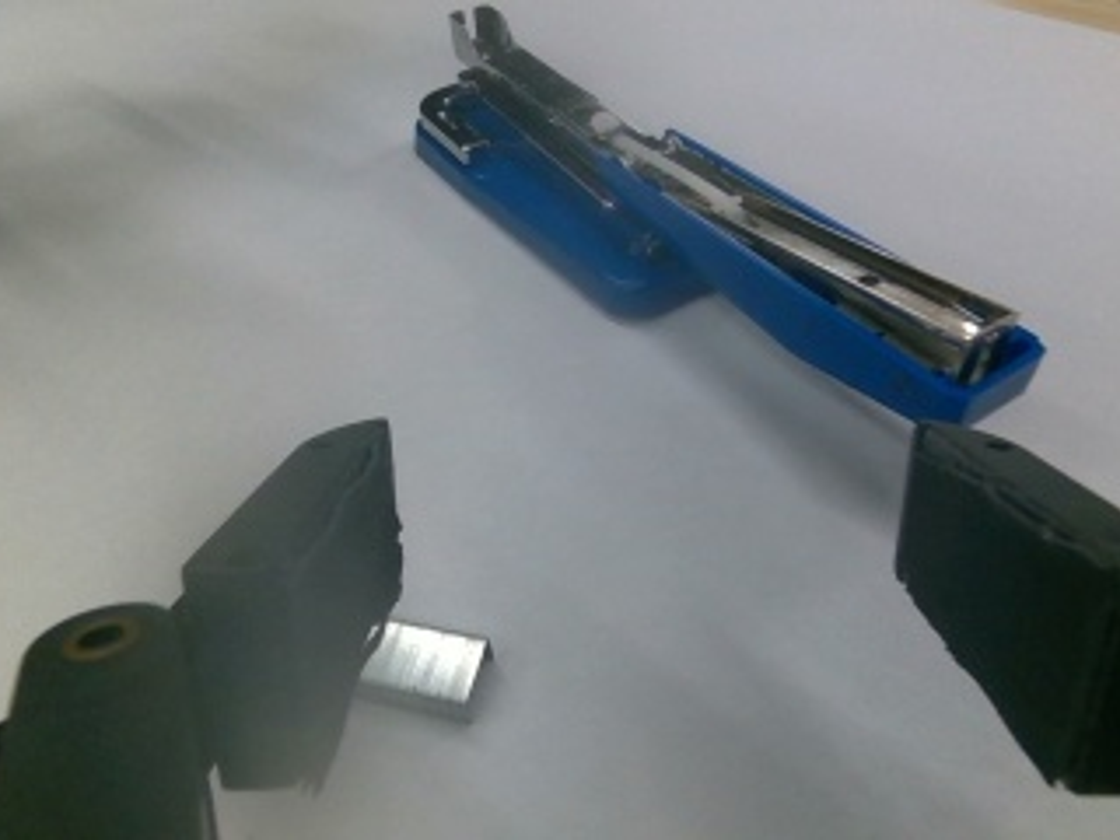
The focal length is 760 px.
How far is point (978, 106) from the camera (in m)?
0.27
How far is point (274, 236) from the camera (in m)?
0.24
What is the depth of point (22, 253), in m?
0.24
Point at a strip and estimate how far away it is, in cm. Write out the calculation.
Pixel: (425, 670)
Opposite edges: (414, 706), (436, 633)
Size in pixels = sqrt((436 - 414)**2 + (706 - 633)**2) = 76 px
True size ~ 1.3 cm
Distance = focal length * true size / size in pixels = 760 * 1.3 / 76 = 13.0 cm
